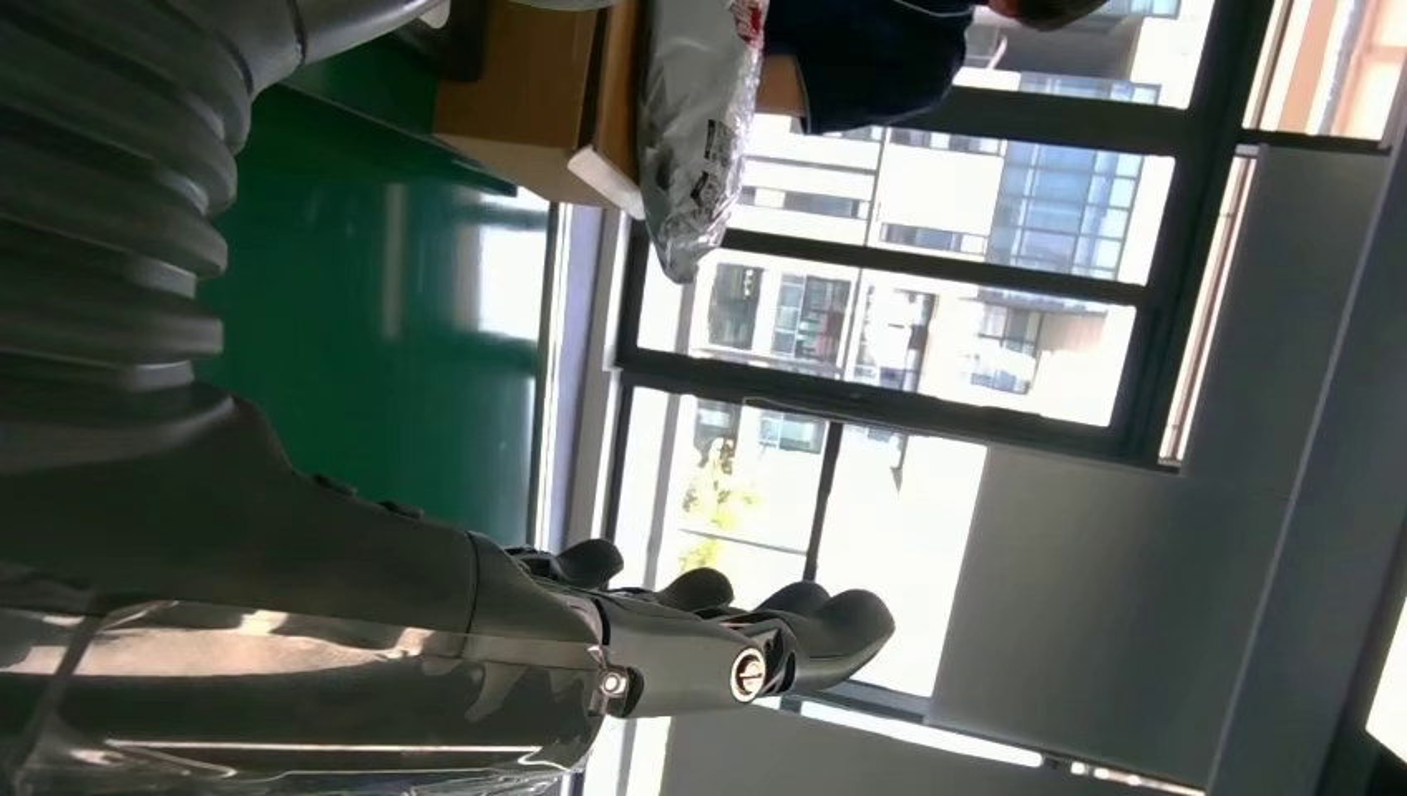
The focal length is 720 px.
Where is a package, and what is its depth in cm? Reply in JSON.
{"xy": [705, 32], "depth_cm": 55.2}
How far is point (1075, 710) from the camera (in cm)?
235.1
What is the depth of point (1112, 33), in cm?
217.7
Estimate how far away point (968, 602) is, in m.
2.408
